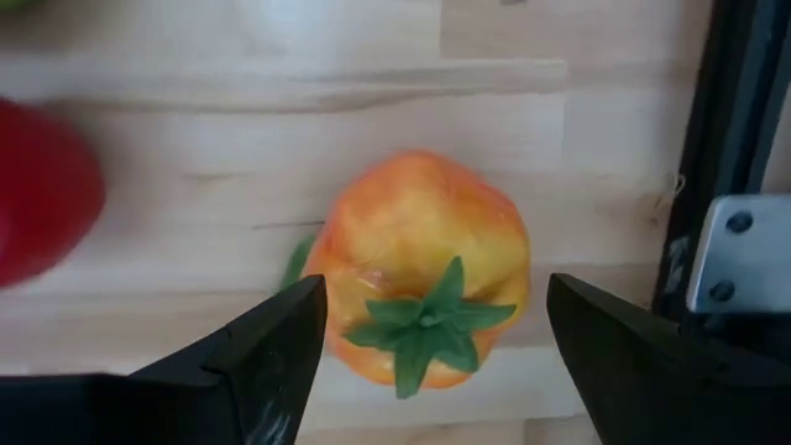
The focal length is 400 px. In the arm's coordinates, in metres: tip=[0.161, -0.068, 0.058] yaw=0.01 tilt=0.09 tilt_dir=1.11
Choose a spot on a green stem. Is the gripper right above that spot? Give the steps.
Green stem: pixel (428, 322)
Spot straight below the gripper: (439, 289)
Error right in the image ~ -0.003 m
Error up in the image ~ -0.009 m
Image right, in the arm's axes = (cos(yaw), sin(yaw)) = (cos(0.01), sin(0.01)) = (1.000, 0.010)
Image up, in the arm's axes = (-sin(yaw), cos(yaw)) = (-0.010, 1.000)
Move = error right * image right + error up * image up = -0.003 * (1.000, 0.010) + (-0.009) * (-0.010, 1.000) = (-0.003, -0.009) m
Target = tip + move = (0.161, -0.068) + (-0.003, -0.009) = (0.158, -0.077) m
Distance to move = sqrt((-0.003)**2 + (-0.009)**2) = 0.009 m
Lined up (within 0.02 m)? 0.009 < 0.02, so yes
